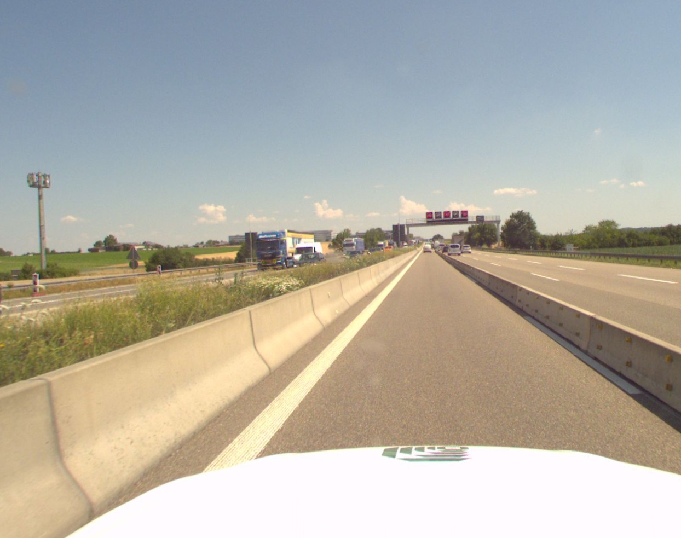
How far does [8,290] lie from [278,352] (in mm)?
3244

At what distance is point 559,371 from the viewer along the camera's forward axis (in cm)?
621

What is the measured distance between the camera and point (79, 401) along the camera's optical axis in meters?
3.62

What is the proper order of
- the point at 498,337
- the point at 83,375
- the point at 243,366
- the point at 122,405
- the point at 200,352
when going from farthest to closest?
the point at 498,337
the point at 243,366
the point at 200,352
the point at 122,405
the point at 83,375

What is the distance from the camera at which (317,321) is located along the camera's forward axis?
10076 millimetres

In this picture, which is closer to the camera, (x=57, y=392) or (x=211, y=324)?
(x=57, y=392)

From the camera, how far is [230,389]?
561 cm

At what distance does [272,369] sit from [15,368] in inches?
115

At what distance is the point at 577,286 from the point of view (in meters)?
18.6

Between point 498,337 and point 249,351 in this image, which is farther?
point 498,337

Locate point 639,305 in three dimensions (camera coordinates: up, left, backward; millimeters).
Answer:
(-899, -7507, -12355)

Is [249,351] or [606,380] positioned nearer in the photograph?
[606,380]

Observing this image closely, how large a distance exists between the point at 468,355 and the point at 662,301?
342 inches

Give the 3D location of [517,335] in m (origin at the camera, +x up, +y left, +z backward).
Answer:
(-1.12, -3.09, -8.85)

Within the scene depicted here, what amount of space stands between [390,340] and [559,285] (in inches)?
494

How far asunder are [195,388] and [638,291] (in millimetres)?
15243

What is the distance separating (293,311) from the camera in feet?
29.0

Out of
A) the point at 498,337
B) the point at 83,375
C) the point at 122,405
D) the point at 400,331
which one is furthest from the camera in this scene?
the point at 400,331

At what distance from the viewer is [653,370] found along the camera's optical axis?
5021mm

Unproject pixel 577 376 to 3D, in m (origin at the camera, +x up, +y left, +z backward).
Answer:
(-1.23, -2.75, -5.83)

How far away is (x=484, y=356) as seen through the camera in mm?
7314

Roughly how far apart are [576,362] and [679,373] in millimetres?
2194

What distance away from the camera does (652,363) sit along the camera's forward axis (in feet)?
16.6
